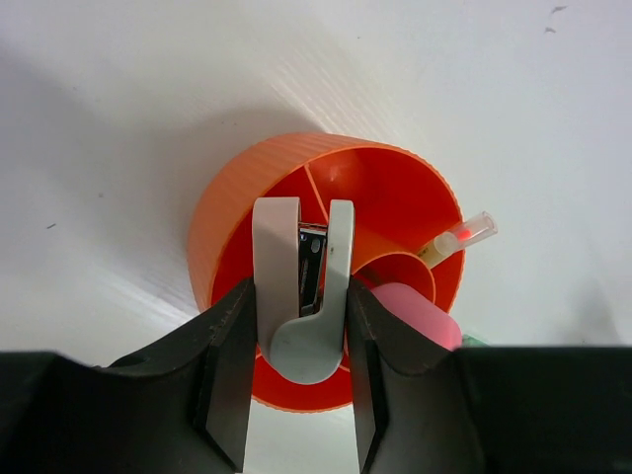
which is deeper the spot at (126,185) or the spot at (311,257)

The spot at (126,185)

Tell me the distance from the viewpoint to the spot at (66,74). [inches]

7.5 inches

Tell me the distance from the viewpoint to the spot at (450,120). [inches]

12.1 inches

